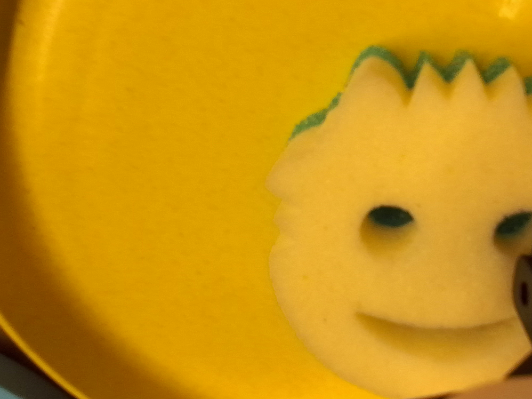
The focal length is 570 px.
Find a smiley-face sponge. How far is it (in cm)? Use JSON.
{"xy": [436, 270], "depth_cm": 15.5}
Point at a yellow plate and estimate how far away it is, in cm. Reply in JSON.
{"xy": [148, 222], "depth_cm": 19.0}
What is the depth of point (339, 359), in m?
0.167
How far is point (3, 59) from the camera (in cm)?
15.9
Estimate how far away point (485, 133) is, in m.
0.139
